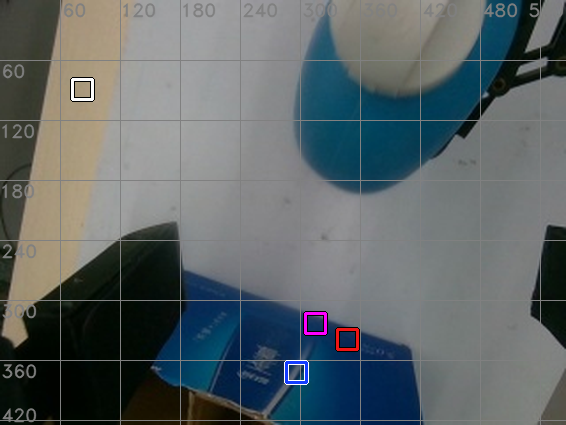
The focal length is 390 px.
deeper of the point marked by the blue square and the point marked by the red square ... The point marked by the red square.
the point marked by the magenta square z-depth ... 14.5 inches.
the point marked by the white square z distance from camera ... 16.1 inches.
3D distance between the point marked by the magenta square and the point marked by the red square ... 1.3 inches.
